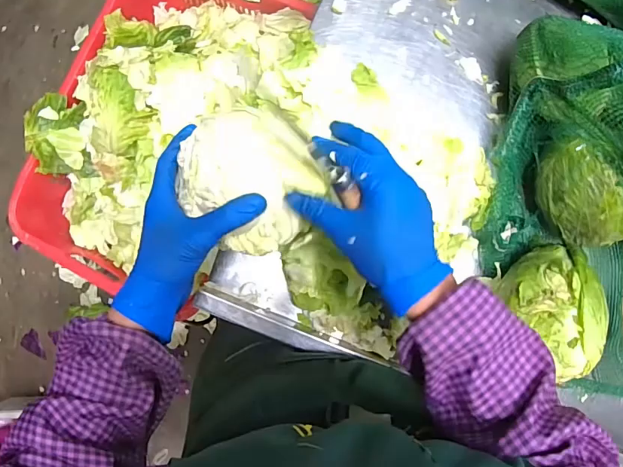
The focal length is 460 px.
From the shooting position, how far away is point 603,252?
1.745ft

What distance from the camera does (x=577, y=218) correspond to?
0.46 metres

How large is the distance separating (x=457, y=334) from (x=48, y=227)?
0.78m

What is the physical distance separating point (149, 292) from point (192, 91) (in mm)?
482

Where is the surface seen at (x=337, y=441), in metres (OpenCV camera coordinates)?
(0.015, 0.109, 0.226)

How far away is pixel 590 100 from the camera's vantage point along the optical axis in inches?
15.58

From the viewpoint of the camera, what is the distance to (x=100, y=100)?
68.5 cm

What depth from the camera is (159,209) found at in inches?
14.98

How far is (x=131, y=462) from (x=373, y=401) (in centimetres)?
23.7

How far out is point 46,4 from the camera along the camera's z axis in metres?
1.30

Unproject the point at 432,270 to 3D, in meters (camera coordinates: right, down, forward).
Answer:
(0.092, 0.027, 0.344)

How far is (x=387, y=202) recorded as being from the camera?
335 mm

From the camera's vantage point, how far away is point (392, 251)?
1.095 ft

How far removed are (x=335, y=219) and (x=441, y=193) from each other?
0.647 ft

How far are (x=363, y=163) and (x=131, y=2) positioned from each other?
0.72 meters

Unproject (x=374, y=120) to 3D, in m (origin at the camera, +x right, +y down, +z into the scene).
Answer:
(0.070, -0.124, 0.494)

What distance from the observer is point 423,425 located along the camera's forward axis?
1.154ft

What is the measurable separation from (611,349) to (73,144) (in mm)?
904
